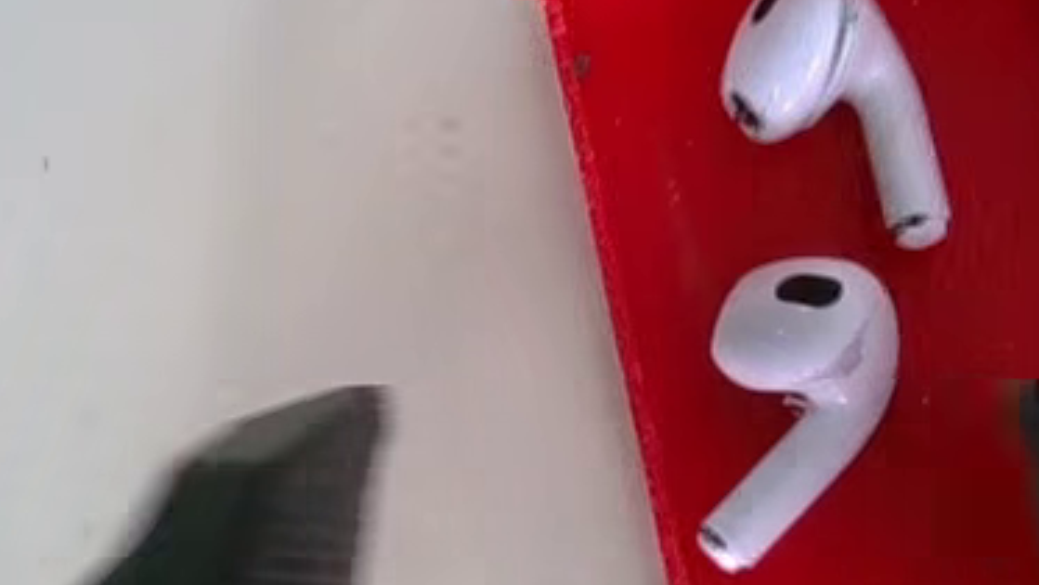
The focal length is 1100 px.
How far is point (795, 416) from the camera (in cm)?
13.6
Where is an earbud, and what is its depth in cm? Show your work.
Location: (814, 43)
Edge pixels: (744, 16), (938, 157)
Span in the image = √((938 − 744)² + (157 − 16)²) = 240 px
Real span ≈ 3.1 cm
Distance = focal length × real span ÷ span in the image = 1100 × 3.1 ÷ 240 = 14.2 cm
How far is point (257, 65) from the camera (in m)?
0.169
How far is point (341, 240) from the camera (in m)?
0.157
